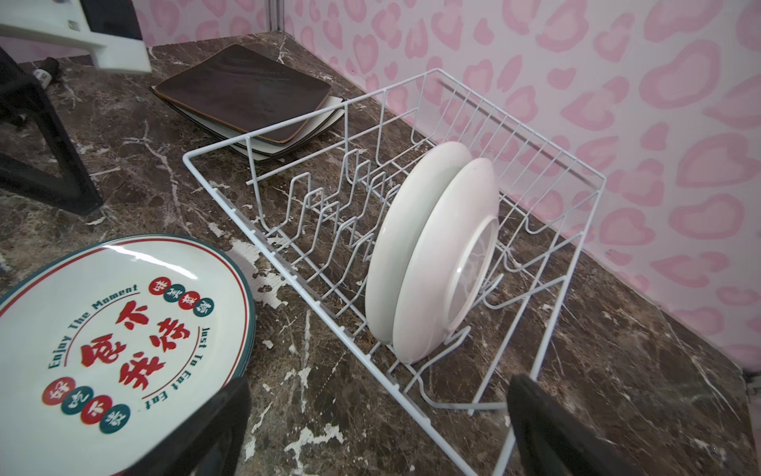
Which way is the plain white plate at (450, 260) from the fingertips, left or right, and how far in cm? Tell me briefly.
Probably 6 centimeters to the right.

Which way is the round white plate at (421, 190) from the fingertips, left or right, and how far in cm? Tell me briefly.
Probably 3 centimeters to the right.

Vertically, in the tool's frame, how far is it from the tool tip's line to the round white plate at (421, 190) in cm? Tell me briefly.
3 centimeters up.

Please estimate how far the plain white plate at (450, 260) lies ahead of the gripper tips along its pointing axis. Report lengths in cm. Answer in a sentence.
The plain white plate at (450, 260) is 11 centimeters ahead.

In the direction the gripper is pointing, how far off is the round white plate at (421, 190) in cm? Answer in a sentence.
It's 13 centimeters.

